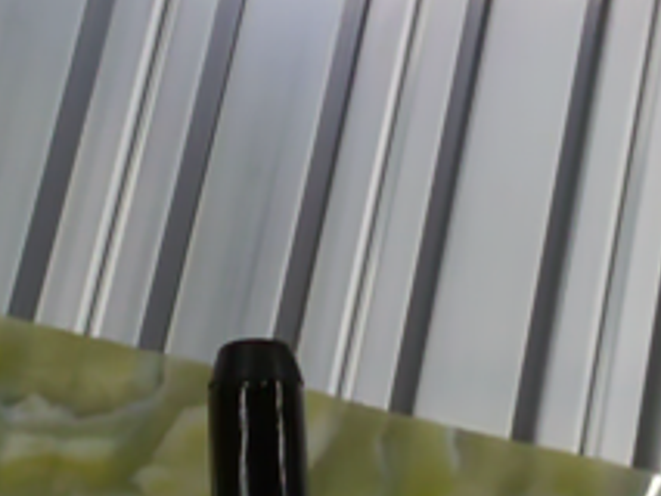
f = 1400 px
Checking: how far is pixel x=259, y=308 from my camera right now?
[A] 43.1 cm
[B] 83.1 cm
A
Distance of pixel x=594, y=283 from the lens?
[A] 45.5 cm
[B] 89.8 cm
A
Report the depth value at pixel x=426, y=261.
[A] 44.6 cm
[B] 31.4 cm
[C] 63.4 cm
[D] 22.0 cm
A
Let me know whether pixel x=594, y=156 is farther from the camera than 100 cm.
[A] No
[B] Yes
A
